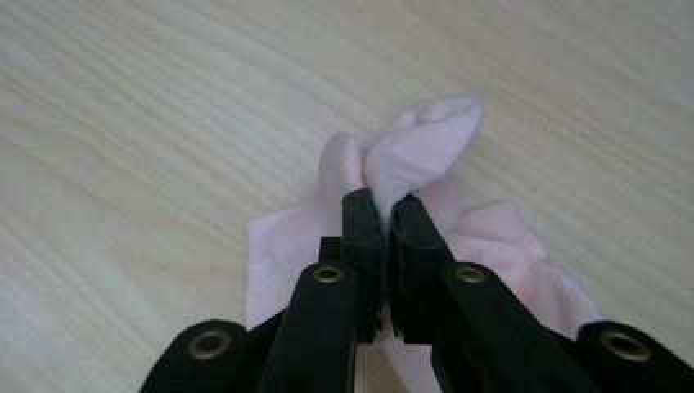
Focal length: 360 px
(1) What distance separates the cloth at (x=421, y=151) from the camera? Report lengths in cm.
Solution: The cloth at (x=421, y=151) sits about 11.7 cm away.
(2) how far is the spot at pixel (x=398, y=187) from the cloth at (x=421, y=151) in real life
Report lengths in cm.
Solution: About 1.9 cm apart.
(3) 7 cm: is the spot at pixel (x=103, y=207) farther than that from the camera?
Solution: Yes.
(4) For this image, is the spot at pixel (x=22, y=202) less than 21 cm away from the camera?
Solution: Yes.
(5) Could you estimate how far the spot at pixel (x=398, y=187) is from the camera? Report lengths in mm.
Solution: The camera is 106 mm from the spot at pixel (x=398, y=187).
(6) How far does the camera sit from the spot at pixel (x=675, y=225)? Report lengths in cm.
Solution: 17.8 cm, roughly.
